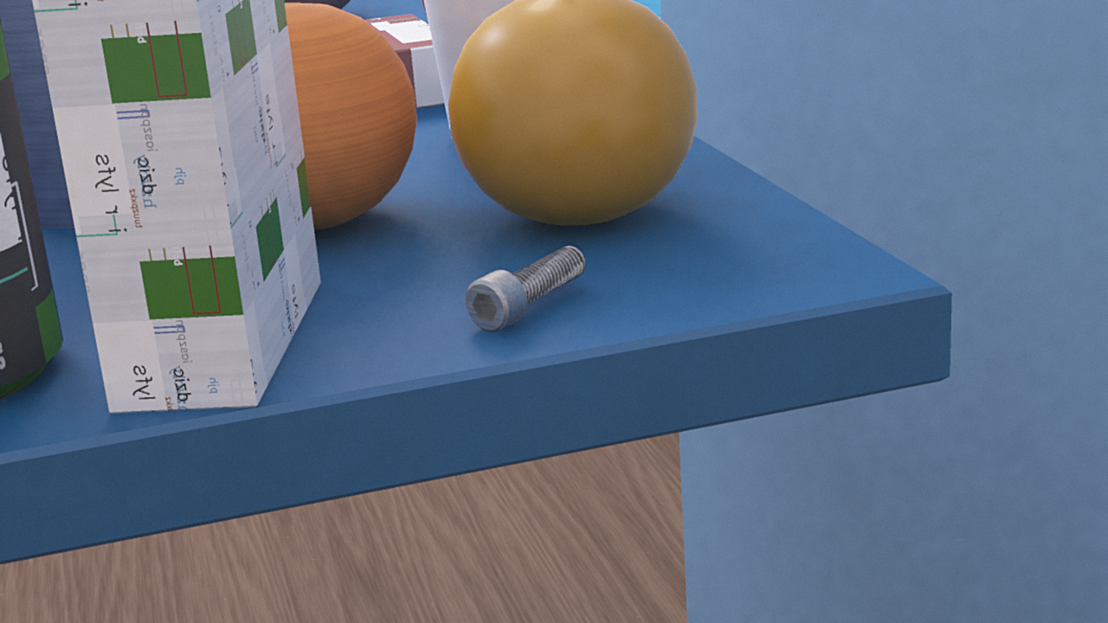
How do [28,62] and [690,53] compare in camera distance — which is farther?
[690,53]

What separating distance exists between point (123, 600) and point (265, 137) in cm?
119.6

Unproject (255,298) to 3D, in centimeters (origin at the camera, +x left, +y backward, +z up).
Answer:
(7.7, -40.0, 0.3)

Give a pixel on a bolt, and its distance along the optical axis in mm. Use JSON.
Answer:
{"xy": [519, 289], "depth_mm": 432}

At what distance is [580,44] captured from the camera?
0.478m

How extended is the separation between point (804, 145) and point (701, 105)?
173 mm

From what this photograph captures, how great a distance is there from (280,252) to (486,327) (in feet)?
0.199

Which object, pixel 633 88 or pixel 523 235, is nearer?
pixel 633 88

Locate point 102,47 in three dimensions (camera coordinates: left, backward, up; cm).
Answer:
(10.6, -36.5, 6.2)

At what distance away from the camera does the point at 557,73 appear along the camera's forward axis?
47.6 cm

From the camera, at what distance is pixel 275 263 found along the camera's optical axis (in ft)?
1.391

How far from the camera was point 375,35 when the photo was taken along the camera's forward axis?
20.40 inches

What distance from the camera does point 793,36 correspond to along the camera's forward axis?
958 mm

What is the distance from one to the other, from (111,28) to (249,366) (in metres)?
0.089

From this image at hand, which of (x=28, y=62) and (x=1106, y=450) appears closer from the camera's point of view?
(x=28, y=62)

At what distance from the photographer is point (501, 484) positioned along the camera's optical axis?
66.56 inches

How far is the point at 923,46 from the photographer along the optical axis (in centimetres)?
80.7

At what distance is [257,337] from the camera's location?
400 millimetres
